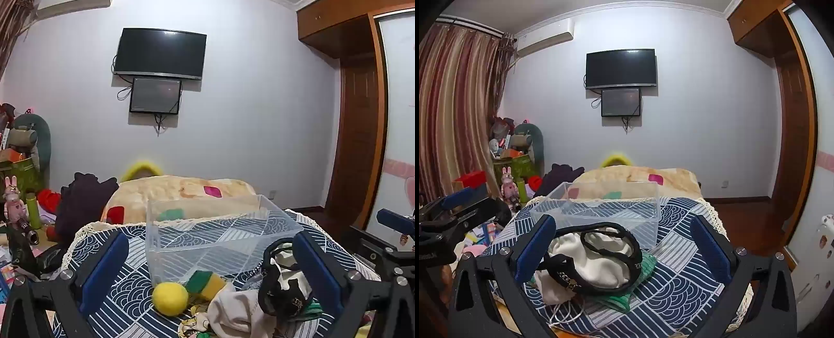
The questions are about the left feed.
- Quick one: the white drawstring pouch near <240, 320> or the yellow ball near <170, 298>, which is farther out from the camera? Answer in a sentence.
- Between the white drawstring pouch near <240, 320> and the yellow ball near <170, 298>, the one that lies farther from the camera is the yellow ball.
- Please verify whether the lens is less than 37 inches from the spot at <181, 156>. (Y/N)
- N
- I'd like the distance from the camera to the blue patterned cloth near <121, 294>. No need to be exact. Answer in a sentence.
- The camera is separated from the blue patterned cloth near <121, 294> by 23 centimetres.
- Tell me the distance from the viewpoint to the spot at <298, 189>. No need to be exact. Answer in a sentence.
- The spot at <298, 189> sits 213 centimetres from the camera.
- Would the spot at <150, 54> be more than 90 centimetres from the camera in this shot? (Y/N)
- Y
